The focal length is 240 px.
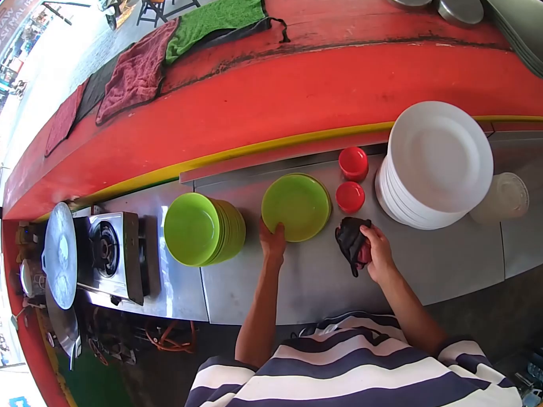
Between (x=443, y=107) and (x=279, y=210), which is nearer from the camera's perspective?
(x=443, y=107)

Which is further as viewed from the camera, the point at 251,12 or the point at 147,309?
the point at 147,309

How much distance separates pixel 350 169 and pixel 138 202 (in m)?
0.830

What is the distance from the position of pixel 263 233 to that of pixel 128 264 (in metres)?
0.579

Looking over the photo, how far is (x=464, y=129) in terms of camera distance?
1.130 feet

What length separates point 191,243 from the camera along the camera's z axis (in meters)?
0.556

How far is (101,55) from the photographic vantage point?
3375 millimetres

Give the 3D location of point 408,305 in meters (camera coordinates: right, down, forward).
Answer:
(0.263, 0.204, 0.390)

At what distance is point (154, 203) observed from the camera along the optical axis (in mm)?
896

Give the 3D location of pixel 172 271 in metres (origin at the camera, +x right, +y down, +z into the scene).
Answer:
(-0.359, 0.241, 0.793)

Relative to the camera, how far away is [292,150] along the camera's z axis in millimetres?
685

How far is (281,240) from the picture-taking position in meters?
0.579

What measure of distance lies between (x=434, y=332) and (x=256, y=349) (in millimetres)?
349

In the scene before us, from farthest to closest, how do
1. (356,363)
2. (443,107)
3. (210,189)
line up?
(210,189) → (443,107) → (356,363)

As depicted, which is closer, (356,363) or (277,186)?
(356,363)

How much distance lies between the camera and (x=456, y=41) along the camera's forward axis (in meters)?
0.246

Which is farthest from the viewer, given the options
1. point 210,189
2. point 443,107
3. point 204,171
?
point 210,189

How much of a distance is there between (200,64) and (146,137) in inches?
9.60

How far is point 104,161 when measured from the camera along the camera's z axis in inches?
23.80

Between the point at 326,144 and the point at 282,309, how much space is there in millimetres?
515

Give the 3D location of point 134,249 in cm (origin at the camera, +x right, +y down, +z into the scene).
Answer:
(-52.9, 17.2, 81.0)

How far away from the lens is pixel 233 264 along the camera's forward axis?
741mm

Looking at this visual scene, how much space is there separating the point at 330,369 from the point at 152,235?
0.806 m
